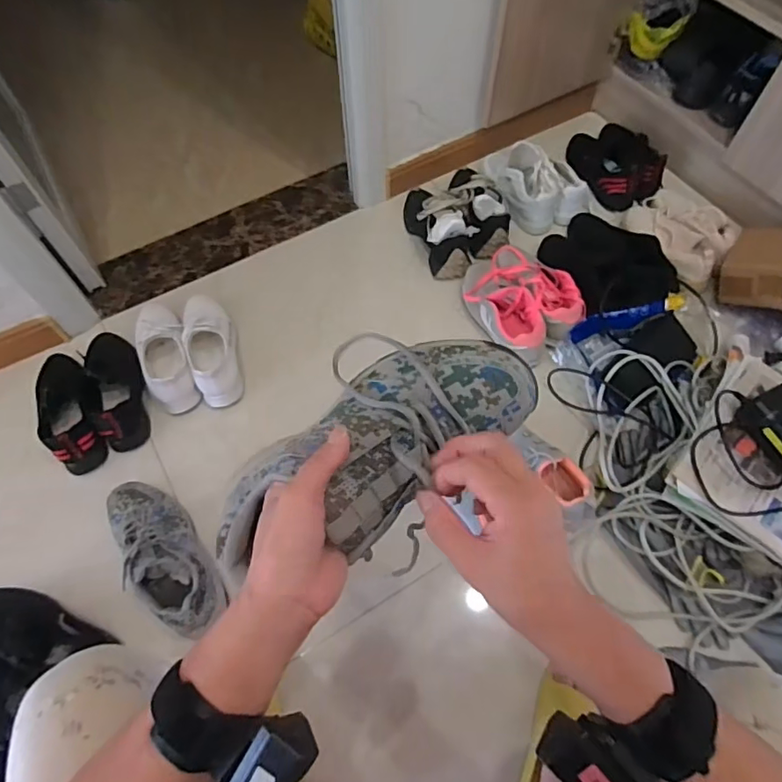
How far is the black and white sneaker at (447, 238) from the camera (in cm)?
114.4
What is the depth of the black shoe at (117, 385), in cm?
98.5
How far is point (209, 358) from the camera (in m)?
0.973
